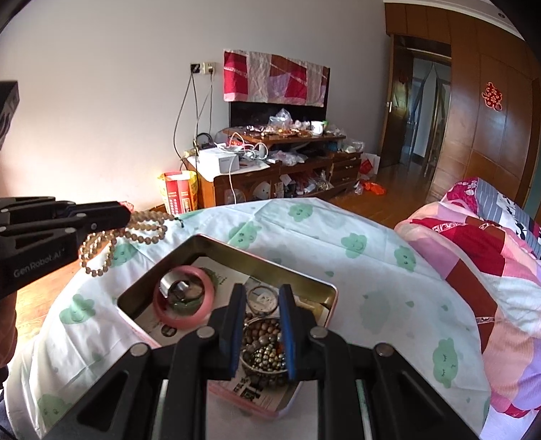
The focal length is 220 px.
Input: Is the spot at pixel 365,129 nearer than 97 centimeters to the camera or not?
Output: No.
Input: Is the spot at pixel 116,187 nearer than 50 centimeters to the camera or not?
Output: No.
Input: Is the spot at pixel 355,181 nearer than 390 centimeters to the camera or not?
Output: Yes.
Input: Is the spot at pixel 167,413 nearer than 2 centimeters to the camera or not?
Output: No.
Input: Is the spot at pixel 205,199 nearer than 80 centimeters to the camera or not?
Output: No.
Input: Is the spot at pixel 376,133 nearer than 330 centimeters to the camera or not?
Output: Yes.
